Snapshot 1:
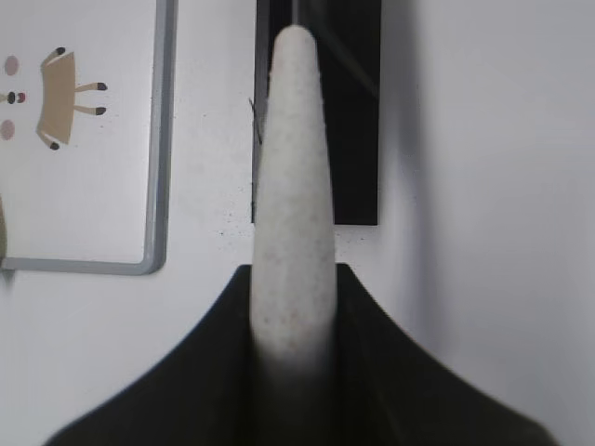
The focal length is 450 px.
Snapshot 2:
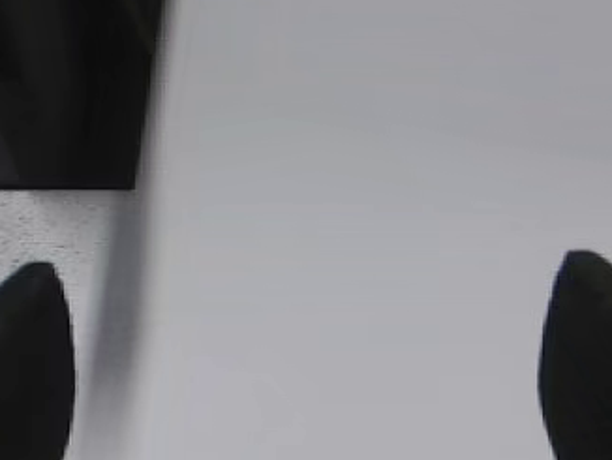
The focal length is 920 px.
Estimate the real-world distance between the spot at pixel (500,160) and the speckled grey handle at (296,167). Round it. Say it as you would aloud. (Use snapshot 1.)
twenty-one centimetres
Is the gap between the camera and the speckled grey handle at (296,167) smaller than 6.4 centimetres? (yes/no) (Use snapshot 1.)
no
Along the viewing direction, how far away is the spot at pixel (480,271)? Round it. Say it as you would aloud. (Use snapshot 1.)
twenty-seven centimetres
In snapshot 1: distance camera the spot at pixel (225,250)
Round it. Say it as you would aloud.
twenty-nine centimetres
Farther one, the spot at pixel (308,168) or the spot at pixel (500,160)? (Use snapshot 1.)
the spot at pixel (500,160)
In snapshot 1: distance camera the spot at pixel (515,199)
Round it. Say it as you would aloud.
twenty-seven centimetres
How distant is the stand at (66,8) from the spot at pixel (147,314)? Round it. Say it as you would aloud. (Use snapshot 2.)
thirteen centimetres
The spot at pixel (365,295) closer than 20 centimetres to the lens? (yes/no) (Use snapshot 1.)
yes
